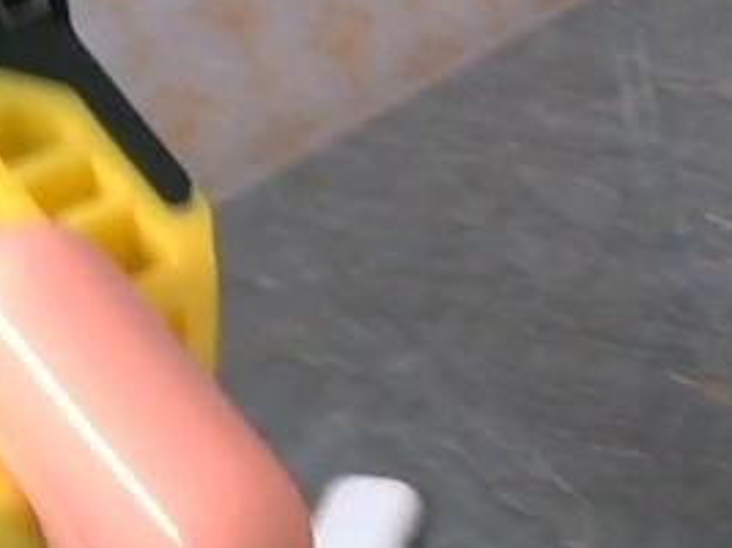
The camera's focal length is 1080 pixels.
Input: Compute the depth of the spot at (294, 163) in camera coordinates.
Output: Approx. 76.5 centimetres
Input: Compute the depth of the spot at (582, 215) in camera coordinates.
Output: Approx. 61.6 centimetres
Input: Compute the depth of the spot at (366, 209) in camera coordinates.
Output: Approx. 69.2 centimetres
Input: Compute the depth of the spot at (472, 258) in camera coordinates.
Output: Approx. 61.6 centimetres
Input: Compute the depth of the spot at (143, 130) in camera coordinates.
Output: Approx. 16.7 centimetres
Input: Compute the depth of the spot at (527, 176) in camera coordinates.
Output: Approx. 66.5 centimetres
